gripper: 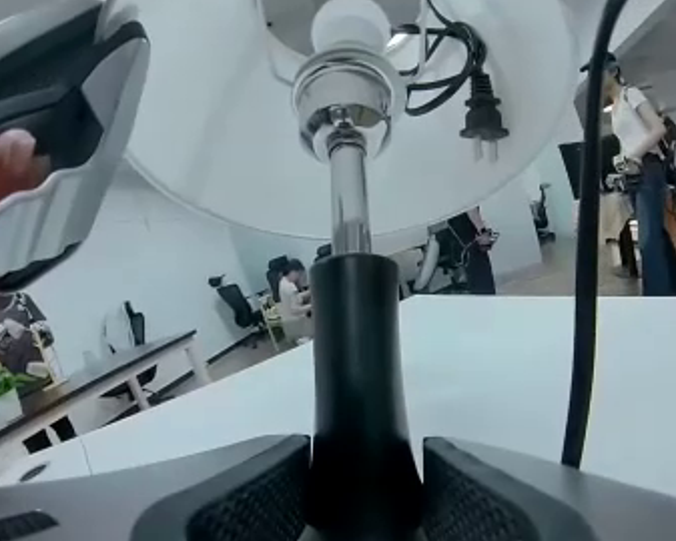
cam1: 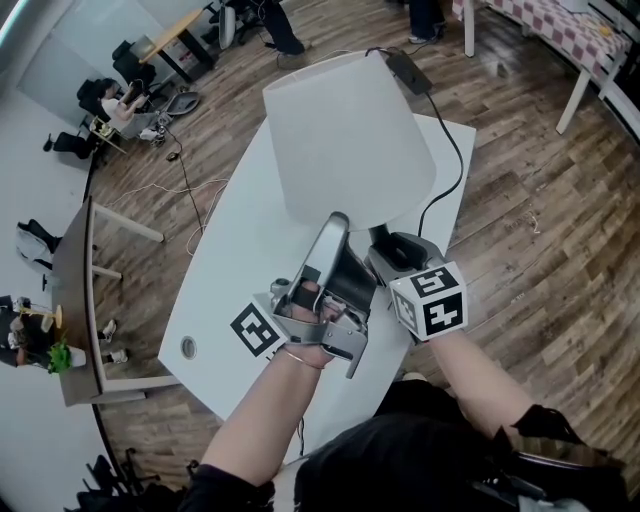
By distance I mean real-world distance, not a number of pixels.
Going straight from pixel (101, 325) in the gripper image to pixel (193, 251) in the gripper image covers 1.8 meters.
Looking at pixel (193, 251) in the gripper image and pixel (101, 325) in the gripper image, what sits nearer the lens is pixel (101, 325) in the gripper image.
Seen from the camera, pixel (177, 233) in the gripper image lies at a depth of 4.2 meters.
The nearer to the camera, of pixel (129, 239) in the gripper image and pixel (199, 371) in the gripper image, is pixel (199, 371) in the gripper image.
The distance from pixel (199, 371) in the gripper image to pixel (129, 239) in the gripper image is 2.8 meters.
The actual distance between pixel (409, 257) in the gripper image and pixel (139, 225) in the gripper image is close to 3.5 meters.
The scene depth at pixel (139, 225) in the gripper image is 3.6 meters.
